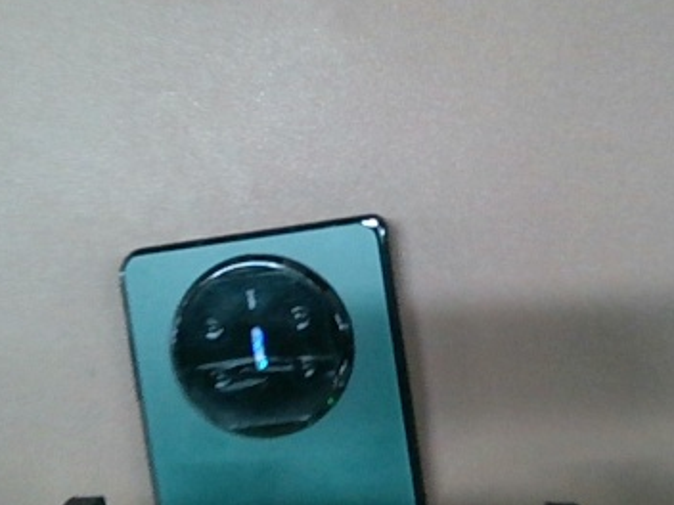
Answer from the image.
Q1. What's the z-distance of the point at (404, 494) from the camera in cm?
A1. 18.6

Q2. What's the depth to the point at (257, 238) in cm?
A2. 19.0

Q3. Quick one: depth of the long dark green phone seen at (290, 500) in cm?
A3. 18.9

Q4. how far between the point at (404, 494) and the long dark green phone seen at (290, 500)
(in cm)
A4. 2.9

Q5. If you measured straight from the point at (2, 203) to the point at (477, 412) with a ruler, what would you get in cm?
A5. 14.4

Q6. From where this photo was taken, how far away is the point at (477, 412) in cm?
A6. 19.8

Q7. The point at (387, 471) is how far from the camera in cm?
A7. 18.6

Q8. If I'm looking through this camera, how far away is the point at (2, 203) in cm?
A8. 21.2

